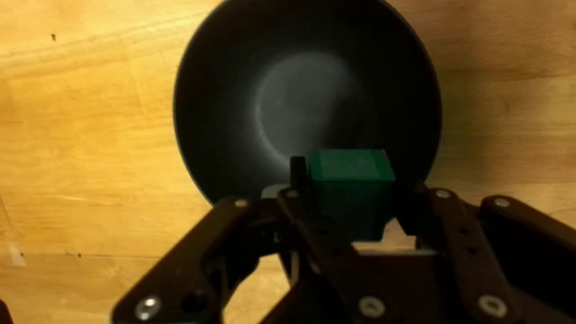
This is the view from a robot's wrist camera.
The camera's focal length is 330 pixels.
Distance from camera: which is greater, pixel (18,254) or the green cube at pixel (353,165)? -> pixel (18,254)
Distance of pixel (257,173) from the lens (m)? -> ~0.294m
Estimate how far from the lens pixel (135,69) is. Measure in m. -> ~0.326m
At what distance from the camera does pixel (201,151) appear (m)? -> ~0.265m
